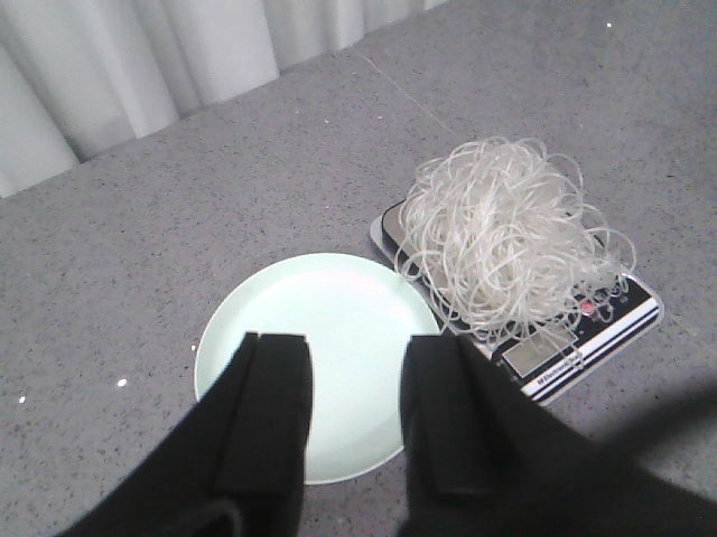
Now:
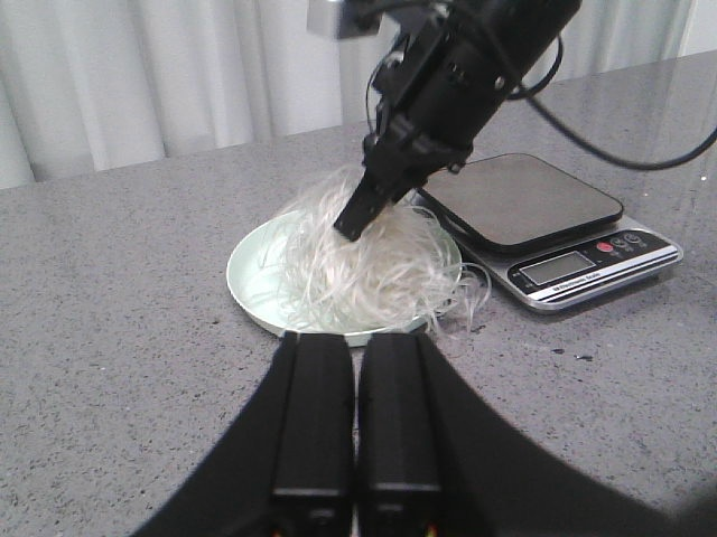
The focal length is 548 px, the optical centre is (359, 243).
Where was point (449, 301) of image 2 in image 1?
hidden
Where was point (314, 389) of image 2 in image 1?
on the gripper
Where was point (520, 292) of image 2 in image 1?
hidden
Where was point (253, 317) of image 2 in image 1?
hidden
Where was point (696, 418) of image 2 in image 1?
out of view
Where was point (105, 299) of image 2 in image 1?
[69, 429]
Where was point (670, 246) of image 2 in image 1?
[651, 308]
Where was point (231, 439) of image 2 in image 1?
on the gripper
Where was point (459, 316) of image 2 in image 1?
hidden
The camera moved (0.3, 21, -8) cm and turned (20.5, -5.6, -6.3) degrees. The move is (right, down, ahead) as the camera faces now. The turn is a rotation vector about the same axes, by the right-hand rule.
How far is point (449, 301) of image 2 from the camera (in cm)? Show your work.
Same point in image 1: hidden, so can't triangulate
Estimated depth: about 39.2 cm
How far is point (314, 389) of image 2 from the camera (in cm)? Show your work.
Same point in image 1: it moves with the camera, so can't triangulate
Estimated depth: about 9.2 cm
